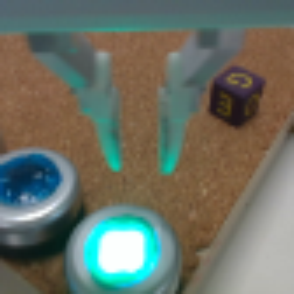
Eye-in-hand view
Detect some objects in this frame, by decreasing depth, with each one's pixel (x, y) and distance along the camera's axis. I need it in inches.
- purple die: [236, 96], 12.7 in
- silver blue round button: [40, 194], 9.8 in
- glowing round button light: [124, 250], 8.4 in
- silver blue round button: [120, 250], 8.4 in

